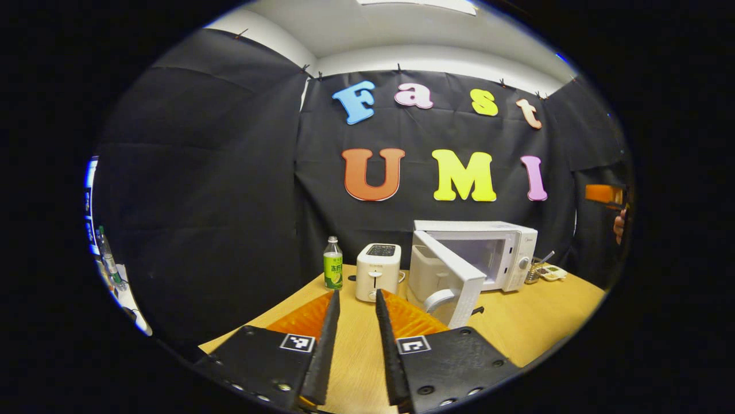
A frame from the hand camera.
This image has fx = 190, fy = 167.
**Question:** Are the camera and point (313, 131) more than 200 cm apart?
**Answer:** no

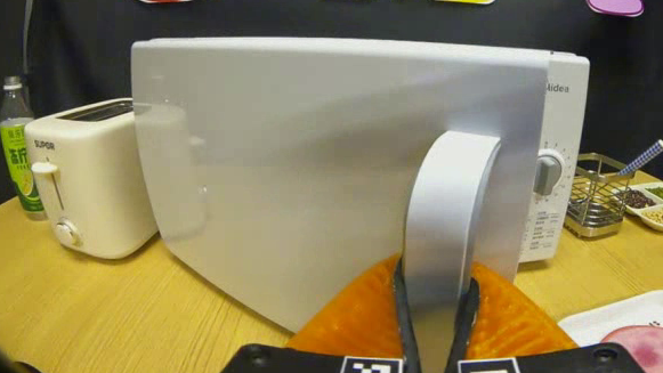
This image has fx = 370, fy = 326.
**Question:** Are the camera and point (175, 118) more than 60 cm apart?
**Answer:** no

